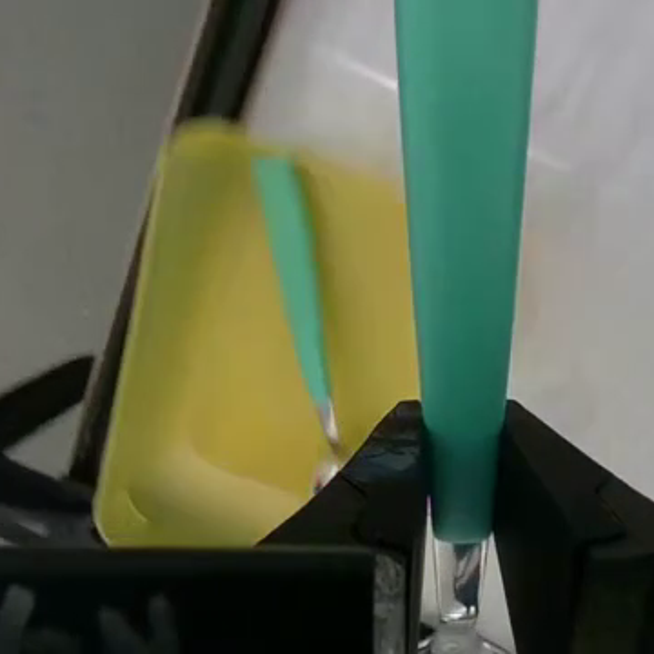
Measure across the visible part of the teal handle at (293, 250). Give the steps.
True span ≈ 11.2 cm
Edges: (274, 157), (326, 404)
Apparent span = √((326 - 274)² + (404 - 157)²) = 252 px
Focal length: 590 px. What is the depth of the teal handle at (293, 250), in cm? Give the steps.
Depth = focal length · true span / apparent span = 590 · 11.2 / 252 = 26.2 cm
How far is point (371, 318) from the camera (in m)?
0.272
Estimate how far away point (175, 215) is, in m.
0.211
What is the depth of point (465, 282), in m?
0.081
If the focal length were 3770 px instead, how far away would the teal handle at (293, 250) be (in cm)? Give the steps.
Depth = focal length · true span / apparent span = 3770 · 11.2 / 252 = 167.6 cm
